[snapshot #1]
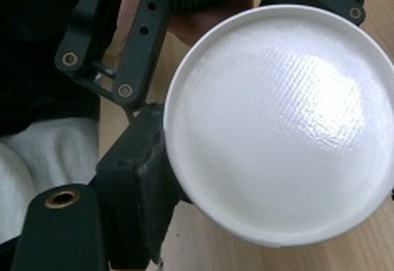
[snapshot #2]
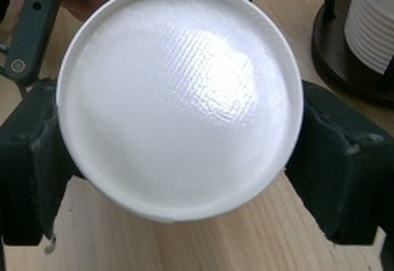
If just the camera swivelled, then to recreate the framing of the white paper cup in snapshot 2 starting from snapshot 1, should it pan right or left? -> right
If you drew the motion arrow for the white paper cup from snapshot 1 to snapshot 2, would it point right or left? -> left
